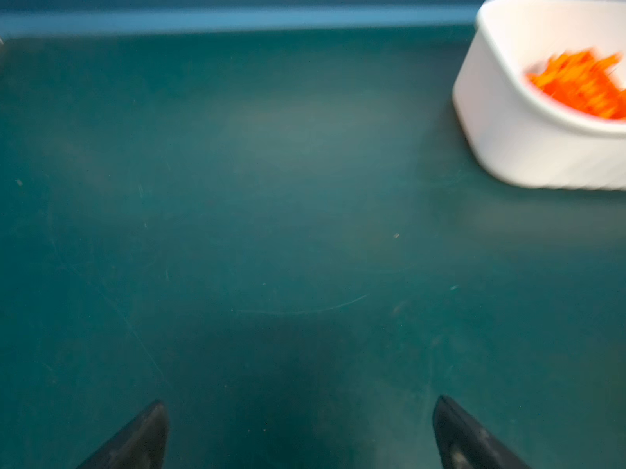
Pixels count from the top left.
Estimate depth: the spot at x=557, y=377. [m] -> 0.156
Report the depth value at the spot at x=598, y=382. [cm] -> 15.7
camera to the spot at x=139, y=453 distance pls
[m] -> 0.067
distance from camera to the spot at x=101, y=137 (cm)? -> 22.3
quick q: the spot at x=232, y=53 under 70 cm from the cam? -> Yes.
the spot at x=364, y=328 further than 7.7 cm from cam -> Yes.
